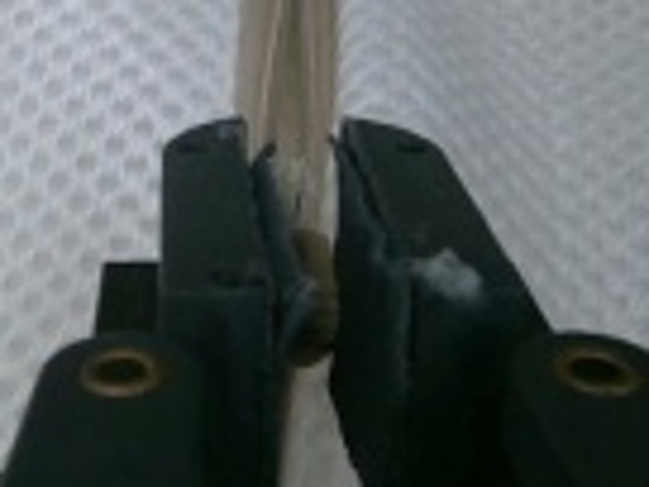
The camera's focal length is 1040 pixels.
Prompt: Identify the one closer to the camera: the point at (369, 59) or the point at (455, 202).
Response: The point at (455, 202).

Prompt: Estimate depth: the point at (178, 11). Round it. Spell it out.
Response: Fifteen centimetres.

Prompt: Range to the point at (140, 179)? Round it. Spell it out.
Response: Fourteen centimetres.

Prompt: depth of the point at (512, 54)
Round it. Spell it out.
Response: Fourteen centimetres.

